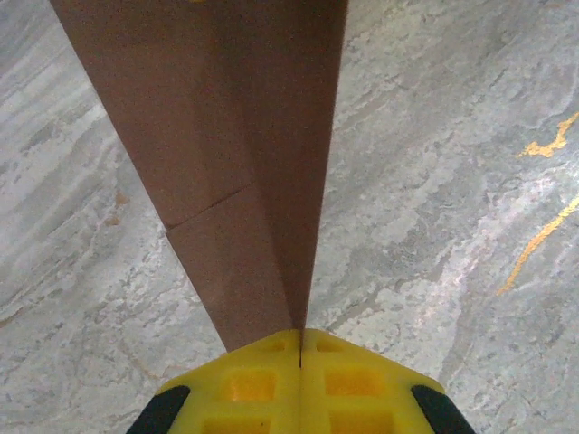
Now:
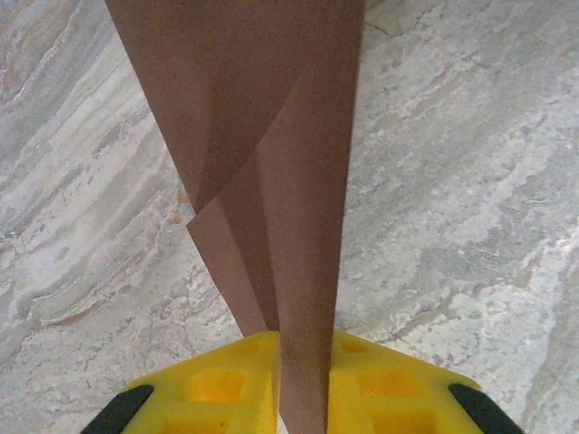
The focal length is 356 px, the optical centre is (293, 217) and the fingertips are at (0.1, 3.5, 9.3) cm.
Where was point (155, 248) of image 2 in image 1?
[90, 250]
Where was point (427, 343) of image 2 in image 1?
[356, 334]
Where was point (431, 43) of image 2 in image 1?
[360, 65]
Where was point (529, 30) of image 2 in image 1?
[439, 60]
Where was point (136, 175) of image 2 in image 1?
[70, 175]
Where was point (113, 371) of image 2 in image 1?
[39, 381]
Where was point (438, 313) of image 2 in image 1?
[365, 307]
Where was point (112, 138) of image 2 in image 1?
[44, 136]
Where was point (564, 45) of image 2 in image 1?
[466, 76]
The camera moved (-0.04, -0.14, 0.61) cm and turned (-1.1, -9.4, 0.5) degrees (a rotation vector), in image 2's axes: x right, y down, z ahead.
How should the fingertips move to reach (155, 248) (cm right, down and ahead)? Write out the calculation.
In image 1: (90, 250)
Lens distortion: small
Without the rotation = (90, 250) rotated by (1.1, 9.4, -0.5) degrees = (162, 242)
Disparity in x = 162 − 155 = 7 px, too small to triangulate
Estimated depth ≈ 11.6 cm
Right of the camera = (x − centre x) × depth ÷ focal length = (155 − 293) × 11.6 ÷ 356 = -4.5 cm
Down from the camera = (y − centre y) × depth ÷ focal length = (248 − 217) × 11.6 ÷ 356 = 1.0 cm
Offset = (right, down, depth) − fingertips = (-4.5, 1.0, 11.6) − (0.1, 3.5, 9.3) = (-4.6, -2.5, 2.3) cm
Between the fingers? no
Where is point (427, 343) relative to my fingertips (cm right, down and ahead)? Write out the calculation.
In image 1: (356, 334)
Lens distortion: small
Without the rotation = (356, 334) rotated by (1.1, 9.4, -0.5) degrees = (419, 331)
Disparity in y = 331 − 343 = -12 px
Pixels from centre = 331 − 217 = 114 px
Depth = (focal length × move down − pixels from centre × move ahead) ÷ disparity = (356 × (-0.14) − 114 × 0.61) ÷ (-12) = (-49.84 − 69.54) ÷ (-12) = -119.38 ÷ (-12) = 9.9 cm
Right of the camera = (x − centre x) × depth ÷ focal length = (427 − 293) × 9.9 ÷ 356 = 3.7 cm
Down from the camera = (y − centre y) × depth ÷ focal length = (343 − 217) × 9.9 ÷ 356 = 3.5 cm
Offset = (right, down, depth) − fingertips = (3.7, 3.5, 9.9) − (0.1, 3.5, 9.3) = (3.6, 0.0, 0.6) cm
Between the fingers? maybe
